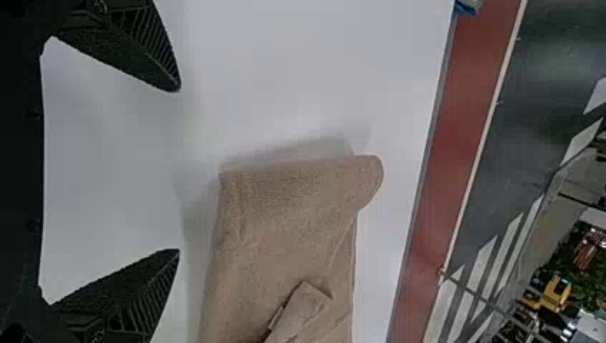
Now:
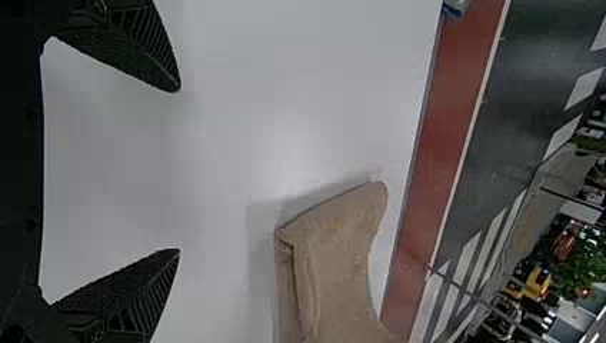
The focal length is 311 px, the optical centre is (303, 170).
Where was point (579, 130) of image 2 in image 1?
[600, 135]
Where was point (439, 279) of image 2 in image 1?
[453, 285]
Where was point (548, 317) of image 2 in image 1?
[567, 330]
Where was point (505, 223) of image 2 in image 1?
[521, 229]
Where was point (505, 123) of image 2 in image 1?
[521, 125]
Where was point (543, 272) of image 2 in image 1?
[562, 281]
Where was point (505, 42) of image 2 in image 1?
[521, 43]
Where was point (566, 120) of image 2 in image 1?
[586, 125]
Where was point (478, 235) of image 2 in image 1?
[493, 240]
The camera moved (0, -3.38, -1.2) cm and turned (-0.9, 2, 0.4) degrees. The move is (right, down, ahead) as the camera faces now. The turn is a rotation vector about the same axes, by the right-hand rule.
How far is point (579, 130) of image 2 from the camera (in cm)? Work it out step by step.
Match in image 1: (600, 135)
Lens distortion: small
Without the rotation = (600, 135) rotated by (0.9, -2, -0.4) degrees = (580, 129)
Parallax in x = 580 - 579 = 1 px, too small to triangulate
Estimated depth ~ 692.1 cm
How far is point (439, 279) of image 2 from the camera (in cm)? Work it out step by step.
Match in image 1: (453, 285)
Lens distortion: small
Without the rotation = (453, 285) rotated by (0.9, -2, -0.4) degrees = (440, 277)
Parallax in y = 277 - 279 = -2 px, too small to triangulate
Estimated depth ~ 380.8 cm
